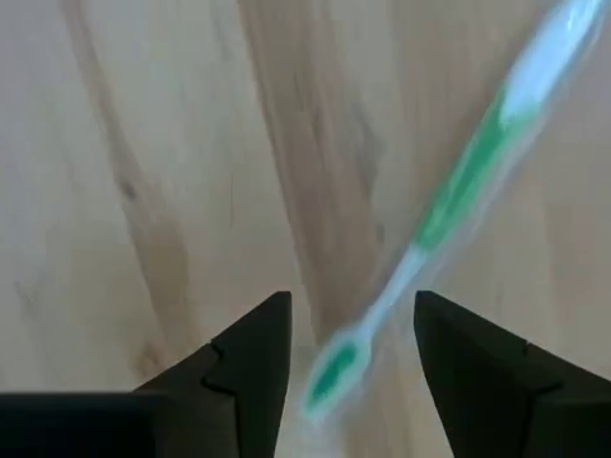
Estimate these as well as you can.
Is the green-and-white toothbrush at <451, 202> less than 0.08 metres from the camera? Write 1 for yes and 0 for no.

0

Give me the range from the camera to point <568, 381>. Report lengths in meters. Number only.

0.060

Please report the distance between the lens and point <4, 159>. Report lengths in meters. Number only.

0.112

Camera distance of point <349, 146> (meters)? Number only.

0.130

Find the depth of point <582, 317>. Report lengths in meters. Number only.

0.155

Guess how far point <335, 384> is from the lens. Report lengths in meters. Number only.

0.138

